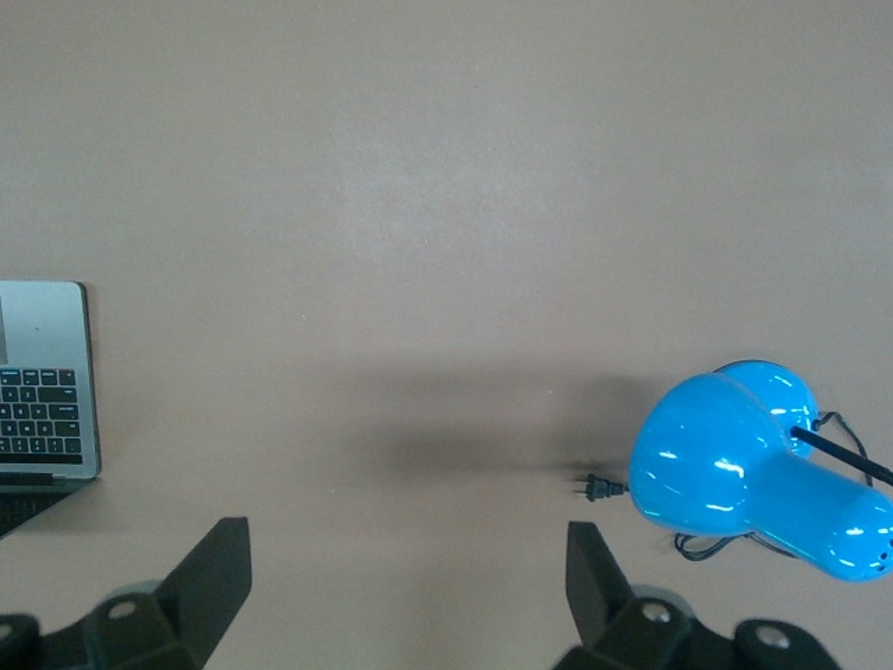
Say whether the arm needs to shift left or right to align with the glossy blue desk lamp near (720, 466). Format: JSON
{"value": "right"}
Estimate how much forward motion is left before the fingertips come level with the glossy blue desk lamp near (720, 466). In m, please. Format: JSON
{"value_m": 0.168}
